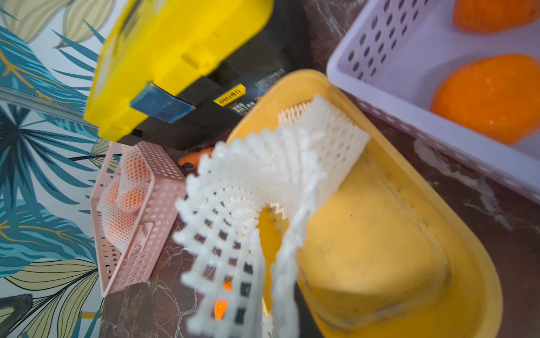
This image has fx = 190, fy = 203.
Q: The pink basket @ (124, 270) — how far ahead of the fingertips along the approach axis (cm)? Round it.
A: About 18 cm, forward only.
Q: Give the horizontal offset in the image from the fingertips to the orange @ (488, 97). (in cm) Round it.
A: That's 15 cm right.
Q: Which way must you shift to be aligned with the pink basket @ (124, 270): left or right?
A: I'd say left.
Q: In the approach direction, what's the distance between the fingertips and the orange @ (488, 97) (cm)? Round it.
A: Something like 7 cm.
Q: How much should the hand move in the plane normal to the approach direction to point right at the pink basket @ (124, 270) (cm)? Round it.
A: Go 28 cm left and 25 cm down.
